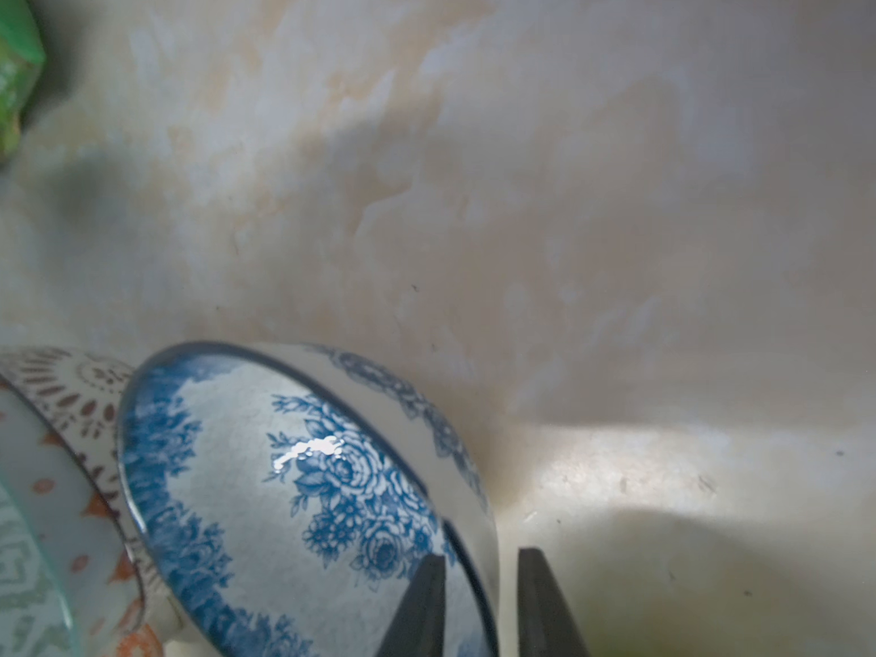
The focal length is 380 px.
> how far in front of the tool tip is the blue floral bowl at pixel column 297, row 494, along the approach
In inches, please.
1.2 inches
> Should the TCP slide left or right to align with the blue floral bowl?
Left
